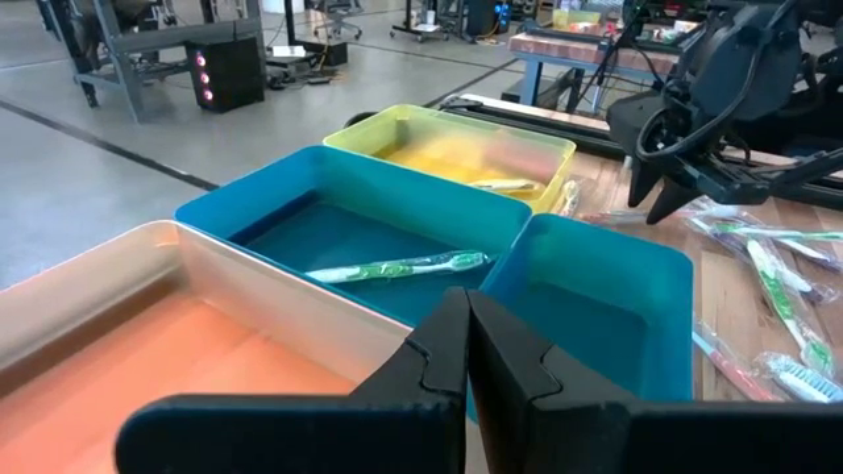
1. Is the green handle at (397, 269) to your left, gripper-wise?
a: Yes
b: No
a
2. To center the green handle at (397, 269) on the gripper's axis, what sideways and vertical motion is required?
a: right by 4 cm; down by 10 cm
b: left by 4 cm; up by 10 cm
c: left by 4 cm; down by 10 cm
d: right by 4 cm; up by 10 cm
c
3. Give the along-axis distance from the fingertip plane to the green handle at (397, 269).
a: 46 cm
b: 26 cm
b
